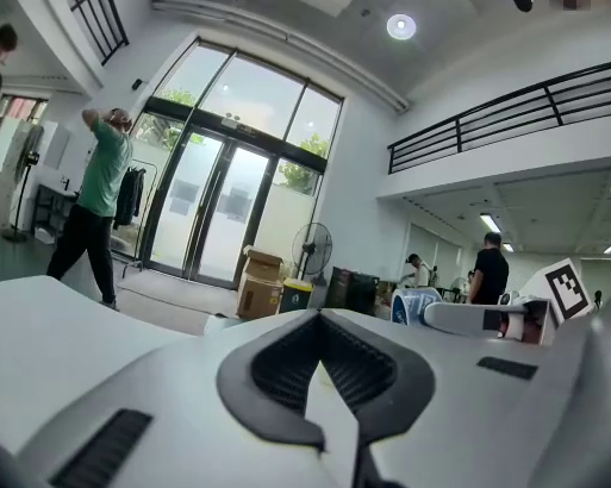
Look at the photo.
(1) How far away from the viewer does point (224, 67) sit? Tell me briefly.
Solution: Point (224, 67) sits about 2.27 m away.
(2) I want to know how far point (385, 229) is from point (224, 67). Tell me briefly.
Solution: Estimated: 4.46 m.
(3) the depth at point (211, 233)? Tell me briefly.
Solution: Point (211, 233) sits about 2.63 m away.
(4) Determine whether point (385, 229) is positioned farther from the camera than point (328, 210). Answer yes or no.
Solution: yes
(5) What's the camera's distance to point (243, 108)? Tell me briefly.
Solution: About 2.55 m from the camera.
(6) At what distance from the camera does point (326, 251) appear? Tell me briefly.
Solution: 2.93 m.
